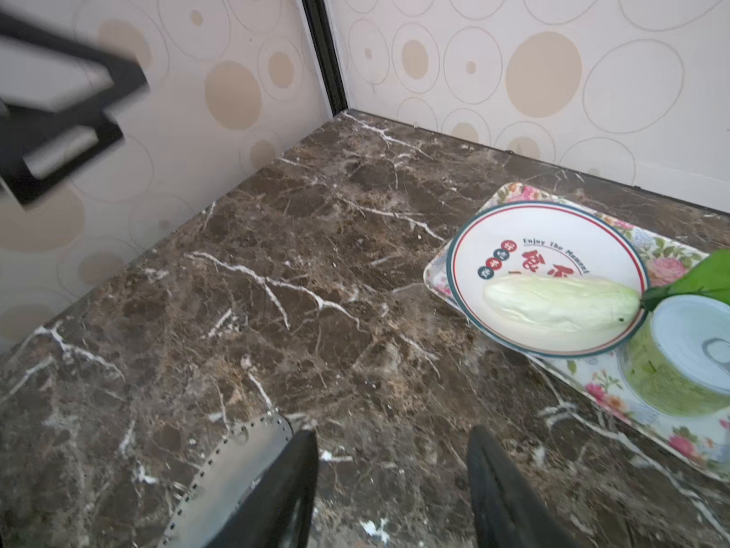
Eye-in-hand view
**Is it false that the floral tray at (715,442) sits right of the photo's centre?**
no

**To centre the pale cabbage, which direction would be counterproductive to pan, left or right?**
left

**Which direction, right or left, would a camera pan that heads toward the pale cabbage?**
right

